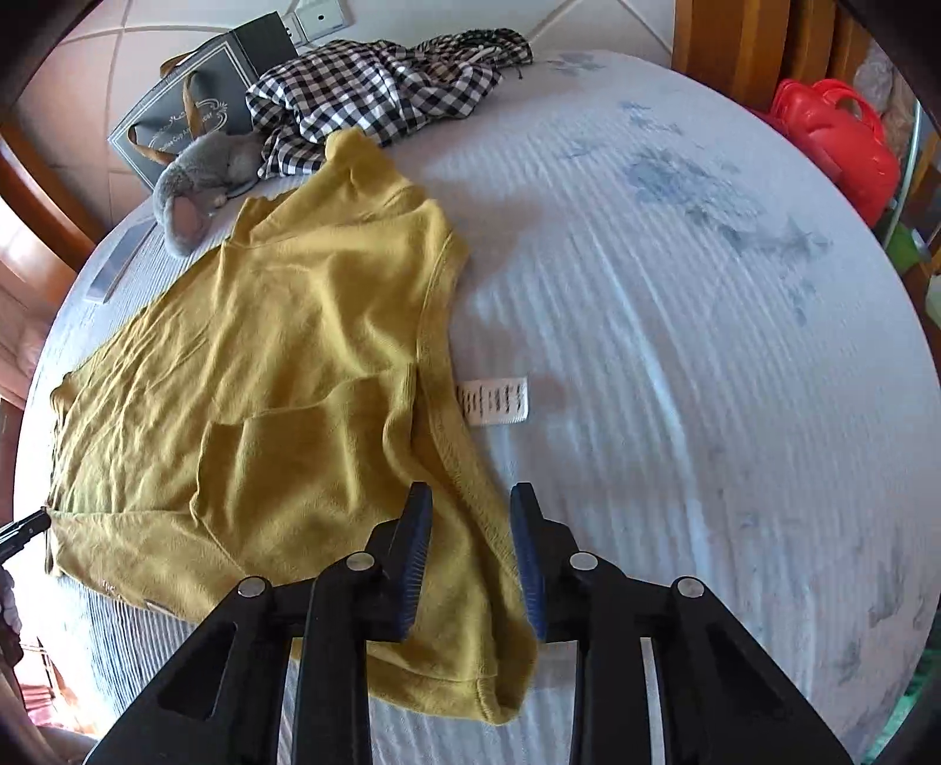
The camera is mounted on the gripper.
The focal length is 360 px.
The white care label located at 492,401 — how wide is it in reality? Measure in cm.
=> 2.3 centimetres
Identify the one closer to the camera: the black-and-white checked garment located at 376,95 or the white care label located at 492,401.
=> The white care label
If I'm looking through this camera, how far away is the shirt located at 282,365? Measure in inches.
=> 8.0 inches
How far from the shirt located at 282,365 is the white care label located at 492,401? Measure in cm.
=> 13.2 centimetres
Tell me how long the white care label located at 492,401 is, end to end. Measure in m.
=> 0.033 metres
